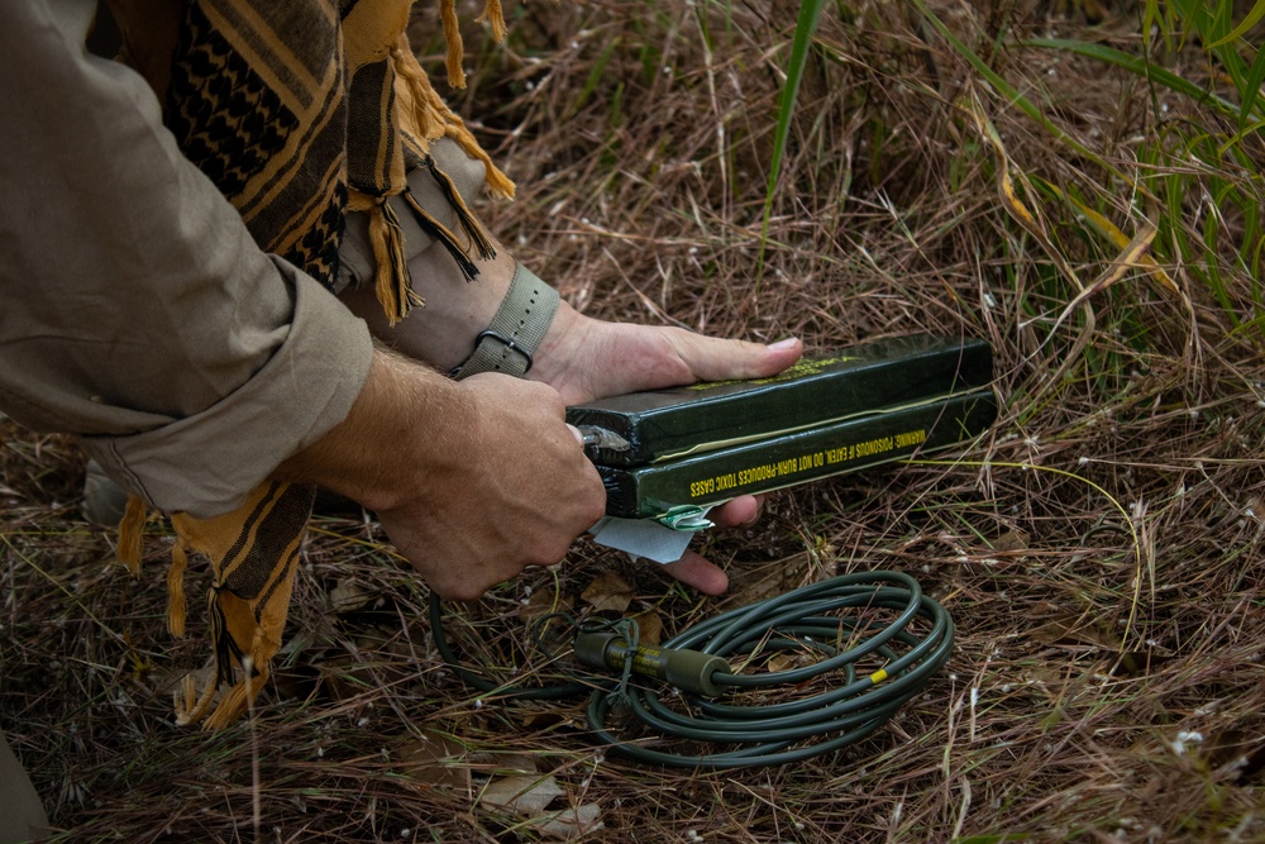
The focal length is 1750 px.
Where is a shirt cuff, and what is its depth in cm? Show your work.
Pixel: (251, 414)
Endpoints: (142, 495), (367, 328)
Size in pixels = sqrt((367 - 142)**2 + (495 - 328)**2) = 280 px
Actual size ~ 12.5 cm
Distance from the camera = focal length * actual size / size in pixels = 1750 * 12.5 / 280 = 78.1 cm
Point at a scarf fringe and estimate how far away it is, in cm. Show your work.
Pixel: (447, 118)
Endpoints: (392, 51), (507, 198)
Size in pixels = sqrt((507 - 392)**2 + (198 - 51)**2) = 187 px
Actual size ~ 11.1 cm
Distance from the camera = focal length * actual size / size in pixels = 1750 * 11.1 / 187 = 103.9 cm
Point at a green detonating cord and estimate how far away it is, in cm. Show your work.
Pixel: (745, 644)
Endpoints: (464, 678), (950, 644)
Size in pixels = sqrt((950 - 464)**2 + (678 - 644)**2) = 487 px
Actual size ~ 24.3 cm
Distance from the camera = focal length * actual size / size in pixels = 1750 * 24.3 / 487 = 87.3 cm
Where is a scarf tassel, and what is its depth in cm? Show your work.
Pixel: (391, 263)
Endpoints: (380, 200), (401, 319)
Size in pixels = sqrt((401 - 380)**2 + (319 - 200)**2) = 121 px
Actual size ~ 6.7 cm
Distance from the camera = focal length * actual size / size in pixels = 1750 * 6.7 / 121 = 96.9 cm
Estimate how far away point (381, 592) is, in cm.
101.2
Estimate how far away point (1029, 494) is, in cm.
99.2
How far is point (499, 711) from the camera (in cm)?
91.6
